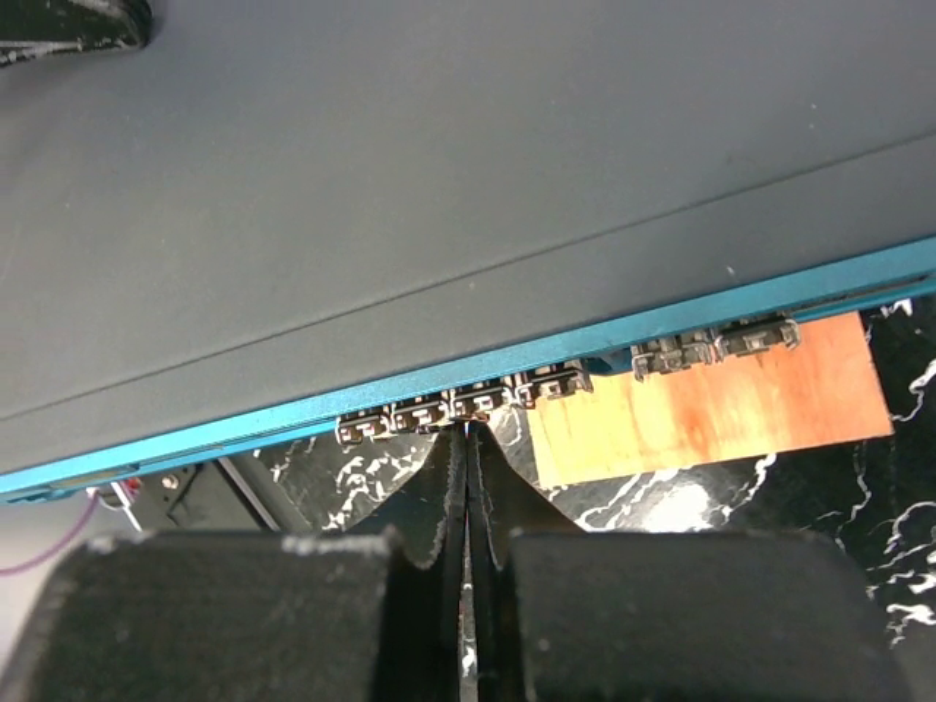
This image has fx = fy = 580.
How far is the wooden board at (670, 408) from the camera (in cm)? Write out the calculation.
True size ≈ 22.1 cm
Edge pixels: (531, 433), (875, 373)
Size in pixels = sqrt((875 - 531)^2 + (433 - 373)^2) = 349 px
Distance = focal length * true size / size in pixels = 580 * 22.1 / 349 = 36.7 cm
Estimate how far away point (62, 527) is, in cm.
66.7
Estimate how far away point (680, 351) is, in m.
0.105
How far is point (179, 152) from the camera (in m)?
0.147
